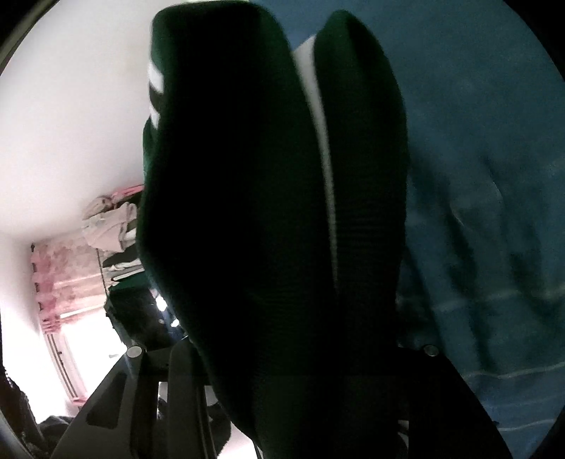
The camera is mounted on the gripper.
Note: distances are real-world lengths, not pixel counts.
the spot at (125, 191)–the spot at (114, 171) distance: 22.7 cm
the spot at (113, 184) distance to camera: 103.7 cm
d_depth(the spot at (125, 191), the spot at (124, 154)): 26.1 cm
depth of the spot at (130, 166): 99.8 cm
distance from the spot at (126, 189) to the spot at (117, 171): 20.3 cm
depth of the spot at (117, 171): 96.8 cm
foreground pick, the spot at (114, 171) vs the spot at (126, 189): the spot at (114, 171)
